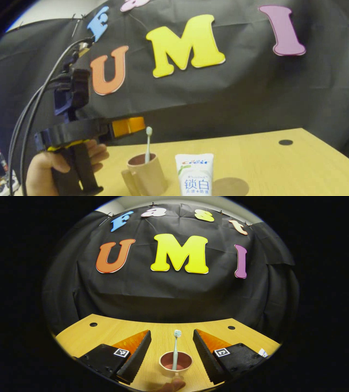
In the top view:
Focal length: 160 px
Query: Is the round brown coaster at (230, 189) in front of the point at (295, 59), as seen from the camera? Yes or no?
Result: yes
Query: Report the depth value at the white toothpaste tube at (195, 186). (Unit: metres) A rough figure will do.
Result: 0.11
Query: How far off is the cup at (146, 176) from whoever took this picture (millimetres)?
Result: 267
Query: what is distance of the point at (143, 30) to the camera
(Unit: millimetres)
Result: 819
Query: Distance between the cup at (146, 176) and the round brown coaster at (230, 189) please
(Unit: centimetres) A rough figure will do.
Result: 18
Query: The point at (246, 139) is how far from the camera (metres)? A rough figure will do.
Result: 0.52
